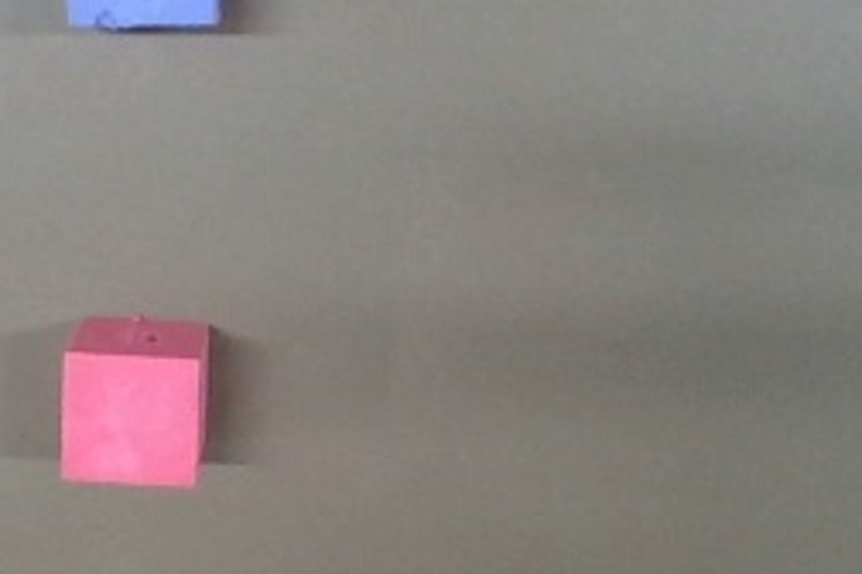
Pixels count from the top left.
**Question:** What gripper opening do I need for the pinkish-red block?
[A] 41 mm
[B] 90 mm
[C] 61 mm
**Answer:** C

